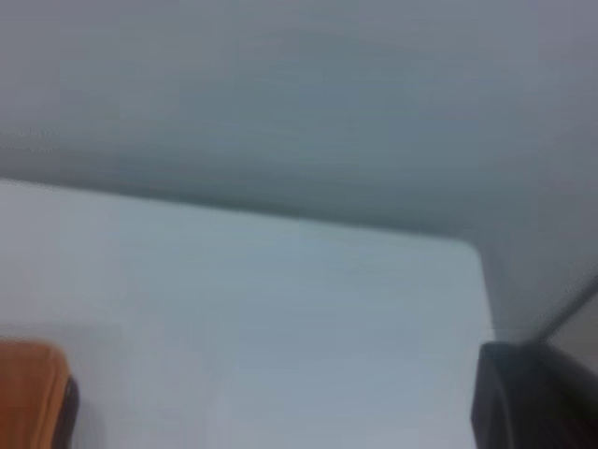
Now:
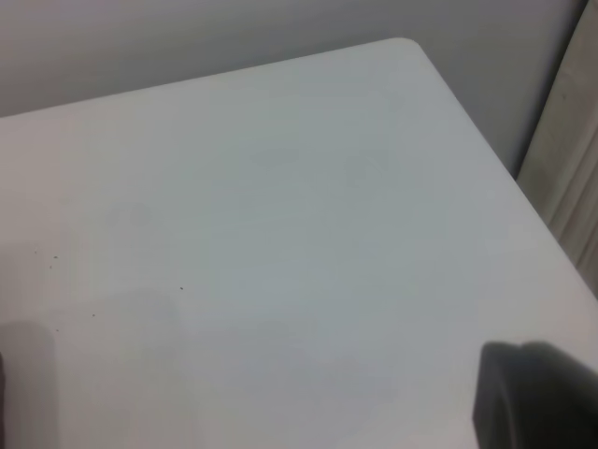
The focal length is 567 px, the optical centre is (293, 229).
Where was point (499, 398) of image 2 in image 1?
on the gripper
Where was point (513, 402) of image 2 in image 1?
on the gripper
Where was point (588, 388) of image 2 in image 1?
on the gripper
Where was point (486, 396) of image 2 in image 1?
on the gripper
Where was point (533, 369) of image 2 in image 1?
on the gripper
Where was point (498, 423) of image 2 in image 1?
on the gripper
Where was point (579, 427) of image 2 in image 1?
on the gripper
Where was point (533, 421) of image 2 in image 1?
on the gripper
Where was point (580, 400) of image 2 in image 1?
on the gripper
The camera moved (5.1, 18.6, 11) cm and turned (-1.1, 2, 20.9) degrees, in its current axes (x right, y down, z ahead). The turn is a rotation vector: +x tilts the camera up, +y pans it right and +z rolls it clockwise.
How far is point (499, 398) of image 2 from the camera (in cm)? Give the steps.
In image 1: it moves with the camera, so can't triangulate
Depth by eye: about 10.9 cm
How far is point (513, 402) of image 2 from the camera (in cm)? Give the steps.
In image 1: it moves with the camera, so can't triangulate
Depth by eye: about 9.9 cm
